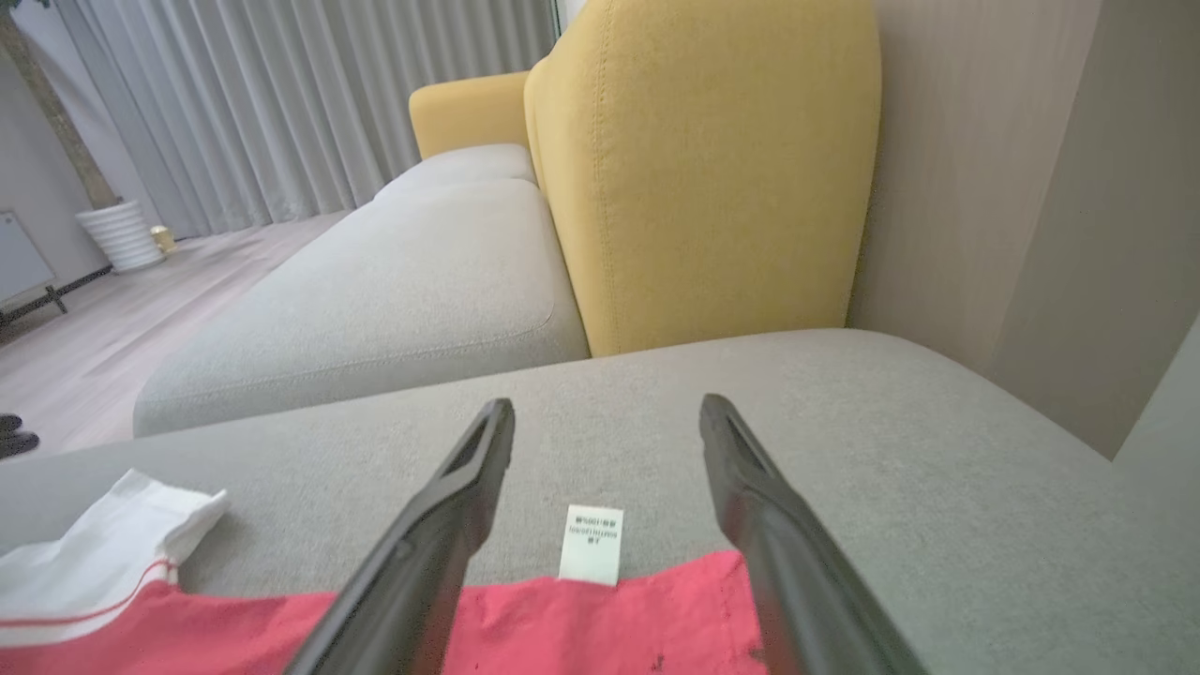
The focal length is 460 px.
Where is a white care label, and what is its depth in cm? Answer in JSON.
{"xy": [589, 563], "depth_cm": 20.1}
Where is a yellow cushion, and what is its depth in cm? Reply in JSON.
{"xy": [469, 111], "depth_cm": 243.8}
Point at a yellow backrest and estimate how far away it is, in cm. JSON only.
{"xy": [701, 99], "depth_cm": 39.6}
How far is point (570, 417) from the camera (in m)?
0.321
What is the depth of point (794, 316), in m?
0.521
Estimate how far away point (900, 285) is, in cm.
48.3
